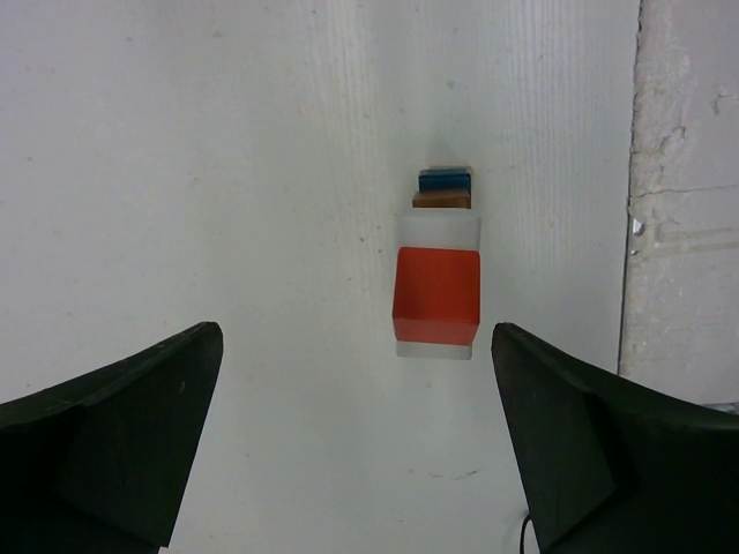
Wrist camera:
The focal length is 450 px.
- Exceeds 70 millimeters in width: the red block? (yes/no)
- no
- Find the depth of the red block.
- 159 millimeters
